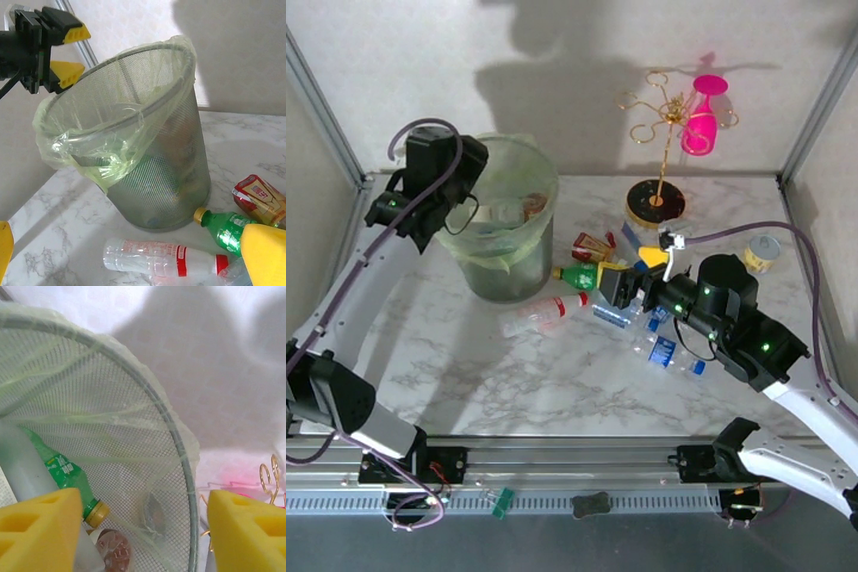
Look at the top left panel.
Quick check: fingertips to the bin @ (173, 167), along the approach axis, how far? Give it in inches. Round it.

9 in.

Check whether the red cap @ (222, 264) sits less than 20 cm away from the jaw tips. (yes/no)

No.

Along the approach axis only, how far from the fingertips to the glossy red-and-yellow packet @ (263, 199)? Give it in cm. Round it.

24 cm.

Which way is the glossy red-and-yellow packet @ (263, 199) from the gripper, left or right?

Right.

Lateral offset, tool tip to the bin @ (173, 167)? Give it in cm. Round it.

7 cm to the right.

